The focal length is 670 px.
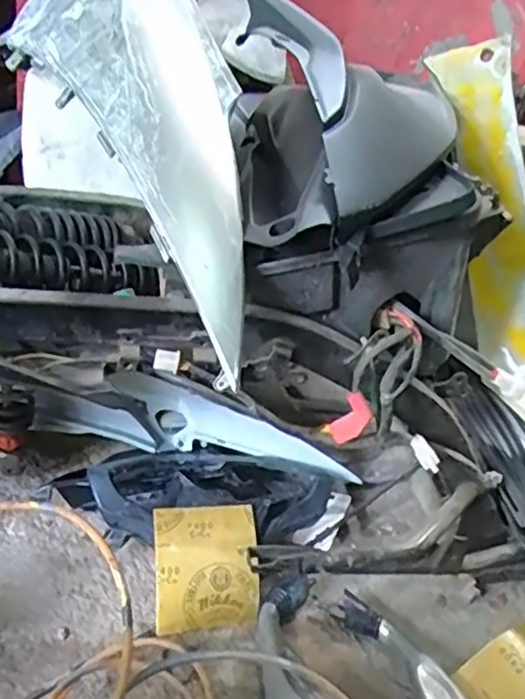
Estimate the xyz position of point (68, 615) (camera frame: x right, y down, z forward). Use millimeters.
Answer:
(-217, 298, 740)

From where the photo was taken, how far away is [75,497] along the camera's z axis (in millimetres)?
829

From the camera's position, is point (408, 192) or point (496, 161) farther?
point (496, 161)

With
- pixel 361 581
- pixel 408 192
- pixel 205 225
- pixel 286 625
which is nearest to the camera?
pixel 205 225

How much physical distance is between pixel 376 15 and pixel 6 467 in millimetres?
1260

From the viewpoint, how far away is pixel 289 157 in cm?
66.8

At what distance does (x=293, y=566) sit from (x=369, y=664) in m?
0.21

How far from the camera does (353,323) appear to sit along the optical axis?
613 mm

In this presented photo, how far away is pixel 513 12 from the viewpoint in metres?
1.48

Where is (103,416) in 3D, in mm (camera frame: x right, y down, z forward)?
(-215, 90, 896)

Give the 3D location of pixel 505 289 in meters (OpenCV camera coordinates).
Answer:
(0.293, -0.073, 0.826)

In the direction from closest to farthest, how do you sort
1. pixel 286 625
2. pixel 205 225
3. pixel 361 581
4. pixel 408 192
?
pixel 205 225 < pixel 408 192 < pixel 286 625 < pixel 361 581

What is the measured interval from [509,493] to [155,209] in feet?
1.71

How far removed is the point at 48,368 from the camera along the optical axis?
0.57 metres

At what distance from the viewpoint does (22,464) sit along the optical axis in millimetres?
885

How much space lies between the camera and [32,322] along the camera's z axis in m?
0.54

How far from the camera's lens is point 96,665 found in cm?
65.6

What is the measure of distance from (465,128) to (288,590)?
24.15 inches

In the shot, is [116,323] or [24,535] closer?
[116,323]

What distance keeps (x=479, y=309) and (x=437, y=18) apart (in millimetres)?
965

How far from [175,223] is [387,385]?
23.6 cm

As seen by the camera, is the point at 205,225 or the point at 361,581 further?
the point at 361,581

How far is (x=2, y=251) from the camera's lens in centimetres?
56.0
